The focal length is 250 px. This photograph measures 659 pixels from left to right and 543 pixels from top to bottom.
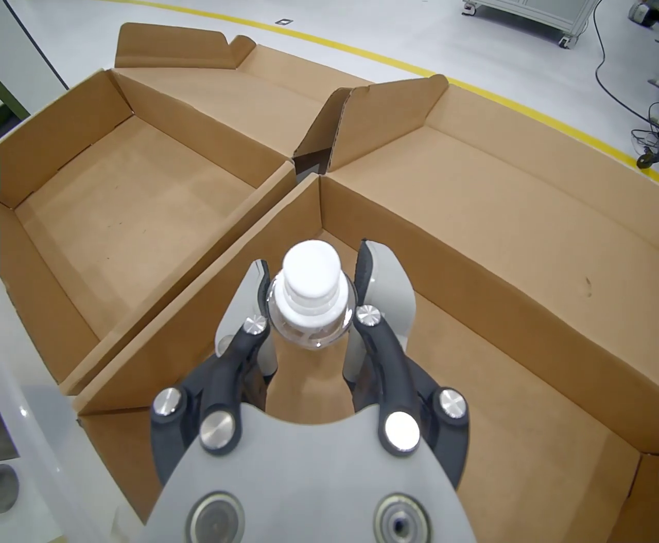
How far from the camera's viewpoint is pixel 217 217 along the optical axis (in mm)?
254

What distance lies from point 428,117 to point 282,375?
1.052ft

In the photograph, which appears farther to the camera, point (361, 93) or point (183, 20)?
point (183, 20)

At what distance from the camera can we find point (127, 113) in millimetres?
331

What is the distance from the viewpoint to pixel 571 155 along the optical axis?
0.236m

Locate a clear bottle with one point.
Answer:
[312,295]

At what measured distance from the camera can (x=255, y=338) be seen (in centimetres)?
8.3

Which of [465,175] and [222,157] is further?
[222,157]

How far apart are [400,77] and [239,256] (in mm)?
1755

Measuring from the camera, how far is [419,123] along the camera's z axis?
27.1cm

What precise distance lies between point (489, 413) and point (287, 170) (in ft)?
0.764

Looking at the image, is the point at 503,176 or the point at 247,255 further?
the point at 503,176

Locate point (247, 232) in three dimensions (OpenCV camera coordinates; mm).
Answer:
(-49, -18, 165)

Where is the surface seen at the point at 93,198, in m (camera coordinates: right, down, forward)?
(-0.266, -0.072, 0.278)

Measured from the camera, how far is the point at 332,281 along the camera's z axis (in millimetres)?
83

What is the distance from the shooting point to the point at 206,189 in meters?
0.272

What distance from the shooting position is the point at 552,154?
245 mm

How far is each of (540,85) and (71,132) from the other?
2.141 m
